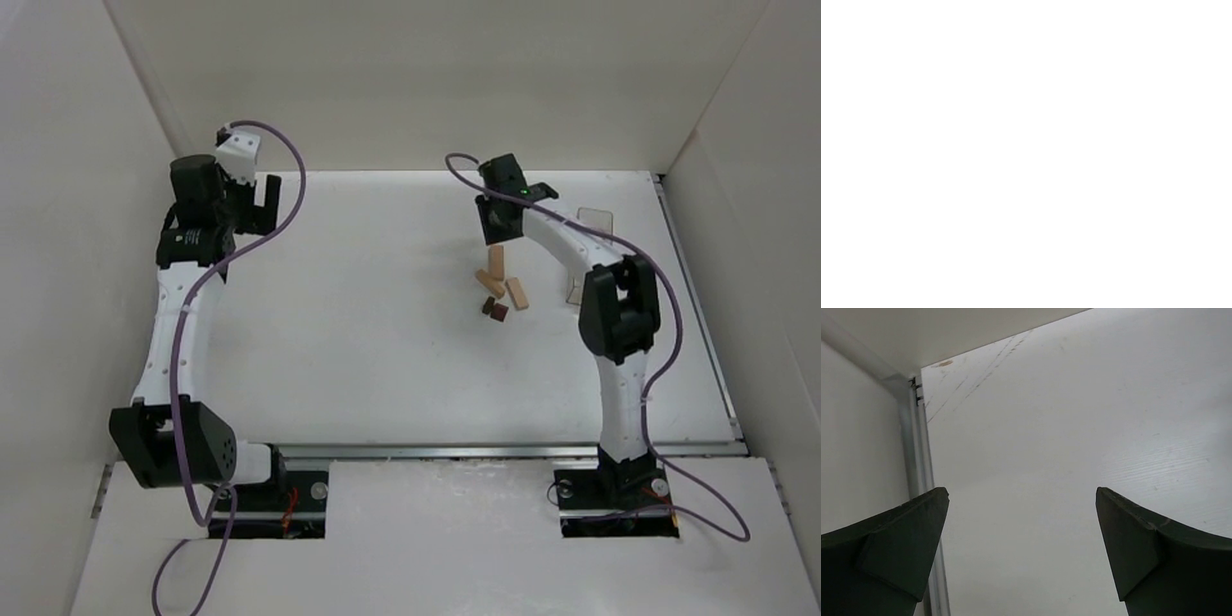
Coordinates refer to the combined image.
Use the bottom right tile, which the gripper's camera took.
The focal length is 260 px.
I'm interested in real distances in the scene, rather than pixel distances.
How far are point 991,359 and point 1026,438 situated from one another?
0.606 feet

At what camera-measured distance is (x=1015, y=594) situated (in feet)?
1.316

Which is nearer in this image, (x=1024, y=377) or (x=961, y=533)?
(x=961, y=533)

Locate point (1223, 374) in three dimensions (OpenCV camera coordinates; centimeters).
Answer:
(31.7, -14.0, 40.4)

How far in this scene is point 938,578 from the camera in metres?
0.452

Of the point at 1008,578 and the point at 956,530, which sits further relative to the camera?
the point at 956,530

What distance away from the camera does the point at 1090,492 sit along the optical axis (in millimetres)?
411

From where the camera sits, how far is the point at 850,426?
1.449 feet

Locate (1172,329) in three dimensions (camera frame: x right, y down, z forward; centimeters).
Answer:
(25.3, -23.1, 44.0)

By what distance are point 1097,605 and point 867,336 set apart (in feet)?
1.890

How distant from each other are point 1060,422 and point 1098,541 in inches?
8.13

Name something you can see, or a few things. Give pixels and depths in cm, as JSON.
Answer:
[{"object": "metal strip", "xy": [922, 455], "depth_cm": 55.2}]

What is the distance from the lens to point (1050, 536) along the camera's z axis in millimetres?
409

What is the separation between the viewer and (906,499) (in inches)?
20.87

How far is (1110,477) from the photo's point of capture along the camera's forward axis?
0.409 meters

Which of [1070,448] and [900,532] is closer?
[900,532]

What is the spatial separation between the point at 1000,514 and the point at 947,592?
6.25 inches

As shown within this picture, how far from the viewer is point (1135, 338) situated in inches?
17.77
